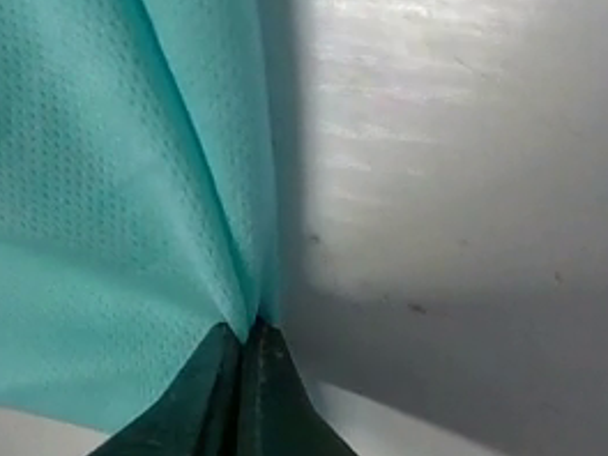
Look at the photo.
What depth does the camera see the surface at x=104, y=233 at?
14.6 centimeters
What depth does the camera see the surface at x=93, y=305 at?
16.1 centimeters
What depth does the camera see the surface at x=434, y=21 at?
10.2 centimeters
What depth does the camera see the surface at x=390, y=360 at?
13.6 centimeters
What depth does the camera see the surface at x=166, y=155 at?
12.9 centimeters
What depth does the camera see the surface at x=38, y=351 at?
17.7 centimeters
